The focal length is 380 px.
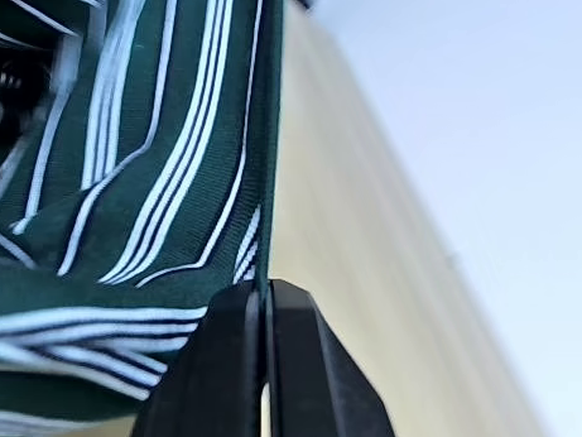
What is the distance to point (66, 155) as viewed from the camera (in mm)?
165

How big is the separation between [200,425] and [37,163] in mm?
161

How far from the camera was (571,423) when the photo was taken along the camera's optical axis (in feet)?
1.88

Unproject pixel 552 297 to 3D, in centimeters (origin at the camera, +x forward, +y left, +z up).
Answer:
(62.7, -41.2, -12.6)

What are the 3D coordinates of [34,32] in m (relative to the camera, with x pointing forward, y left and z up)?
(0.176, 0.117, 0.085)

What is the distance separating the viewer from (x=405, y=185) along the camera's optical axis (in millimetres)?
819

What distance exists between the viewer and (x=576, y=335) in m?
0.59

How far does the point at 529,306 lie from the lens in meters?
0.65

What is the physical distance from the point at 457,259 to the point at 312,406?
74.7cm

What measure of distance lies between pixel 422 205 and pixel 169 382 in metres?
0.80

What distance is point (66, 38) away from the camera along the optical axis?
18.0cm

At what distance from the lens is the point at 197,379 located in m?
0.06

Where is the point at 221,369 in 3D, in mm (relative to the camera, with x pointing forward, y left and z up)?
(62, 12, -25)

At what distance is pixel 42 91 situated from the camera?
0.612 feet

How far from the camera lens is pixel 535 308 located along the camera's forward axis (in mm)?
638
